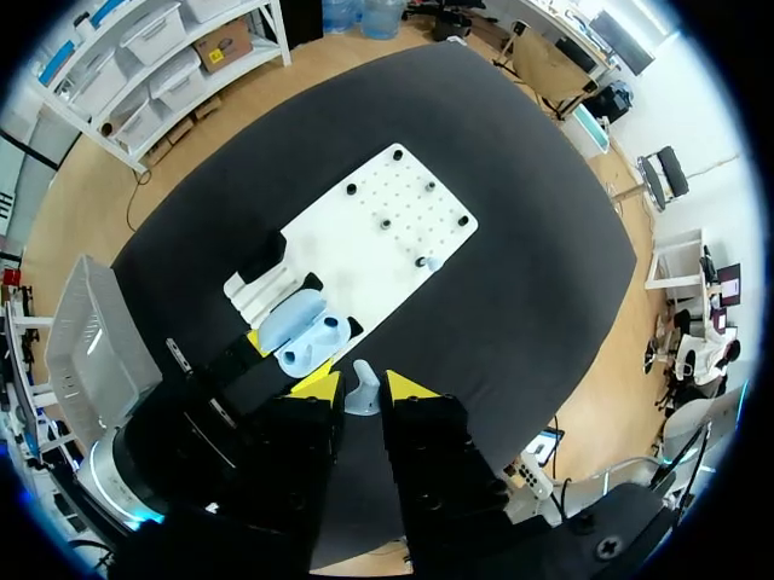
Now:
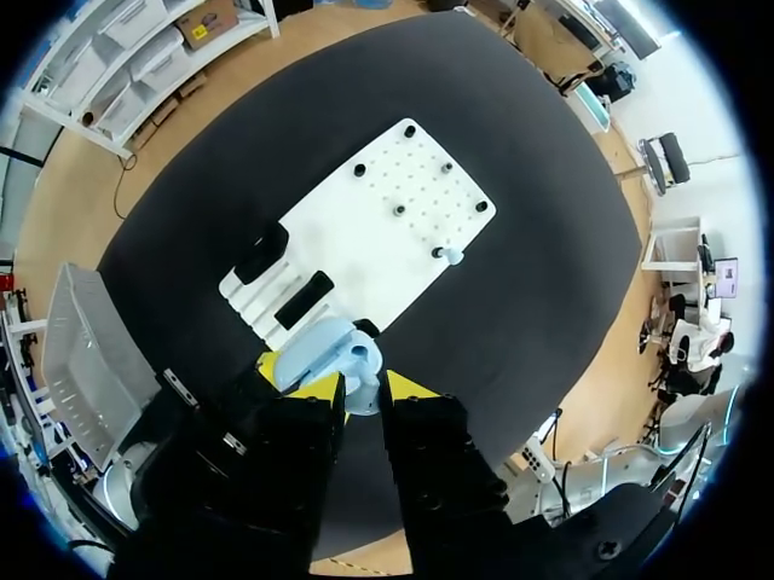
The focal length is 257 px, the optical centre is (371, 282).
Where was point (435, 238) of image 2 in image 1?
[419, 249]
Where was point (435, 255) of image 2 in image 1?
[419, 264]
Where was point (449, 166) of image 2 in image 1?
[432, 185]
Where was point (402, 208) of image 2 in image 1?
[388, 222]
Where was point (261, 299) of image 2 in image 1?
[261, 298]
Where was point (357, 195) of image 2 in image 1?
[348, 210]
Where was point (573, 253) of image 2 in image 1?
[560, 264]
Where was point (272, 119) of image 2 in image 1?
[278, 143]
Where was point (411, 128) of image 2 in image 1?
[399, 152]
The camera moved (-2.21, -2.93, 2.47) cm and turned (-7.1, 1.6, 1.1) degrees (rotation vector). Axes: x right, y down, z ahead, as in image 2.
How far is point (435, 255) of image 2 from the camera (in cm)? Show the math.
In image 1: (419, 264)
Lens distortion: small
Corrected for the turn = (419, 264) rotated by (7.1, -1.6, -1.1) degrees = (412, 231)
Parallax in y = 231 - 255 = -24 px
Pixels from centre = 231 - 282 = -51 px
Depth = (focal length * move down - pixels from centre * move ahead) / parallax = (257 * (-2.93) - (-51) * 2.47) / (-24) = (-753.01 - (-125.97)) / (-24) = -627.04 / (-24) = 26.1 cm
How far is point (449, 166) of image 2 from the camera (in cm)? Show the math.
In image 1: (432, 185)
Lens distortion: too large to triangulate
Depth by eye ~ 26.1 cm
